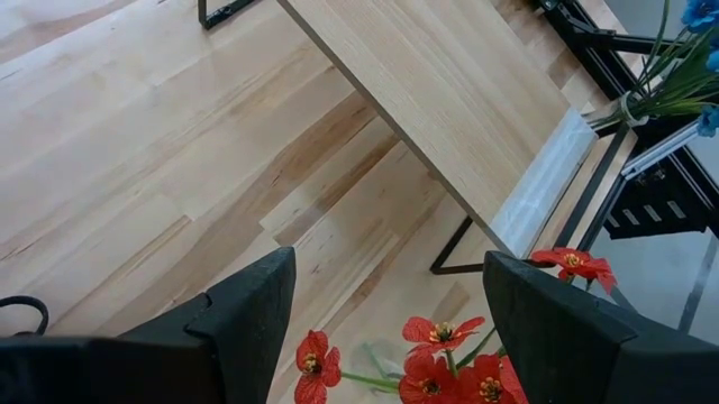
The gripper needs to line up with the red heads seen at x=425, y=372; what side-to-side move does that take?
To be in line with the red heads seen at x=425, y=372, the fingertips should slide 21 millimetres to the right.

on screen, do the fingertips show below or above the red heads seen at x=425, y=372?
In the image, the fingertips are above the red heads seen at x=425, y=372.

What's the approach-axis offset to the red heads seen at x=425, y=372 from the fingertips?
Moving straight along its axis, the tool tip reaches the level of the red heads seen at x=425, y=372 after 45 millimetres.

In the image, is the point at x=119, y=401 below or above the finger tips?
In the image, the point at x=119, y=401 is below the finger tips.

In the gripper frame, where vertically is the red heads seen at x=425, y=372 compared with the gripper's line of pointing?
In the end effector frame, the vertical misalignment between the approach axis and the red heads seen at x=425, y=372 is 85 millimetres down.

